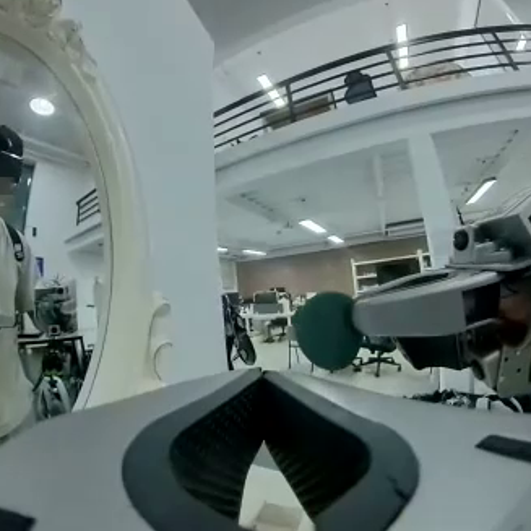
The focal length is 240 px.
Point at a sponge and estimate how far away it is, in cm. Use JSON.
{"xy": [327, 330], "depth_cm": 16.0}
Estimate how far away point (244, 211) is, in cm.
381.0
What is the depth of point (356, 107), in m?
2.228
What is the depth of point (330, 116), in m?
2.337
